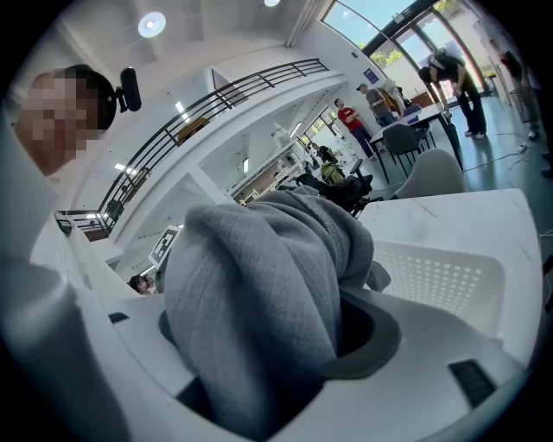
Estimate the true distance between the spot at pixel (380, 148) and the spot at pixel (225, 196). (in metres) Answer in a sentence.
My estimate is 4.3 meters.

How much distance lies between the spot at pixel (360, 118) and the spot at pixel (209, 142), point to point (metres)? Tell me briefly.
Straight line: 4.9 meters.

Of the two, the spot at pixel (288, 180) and the spot at pixel (360, 118), which one is farther back? Answer in a sentence.
The spot at pixel (360, 118) lies farther out.

How far back from the lens is the spot at pixel (380, 148) (metres)? Tell me briefly.
Estimated at 2.8 meters.

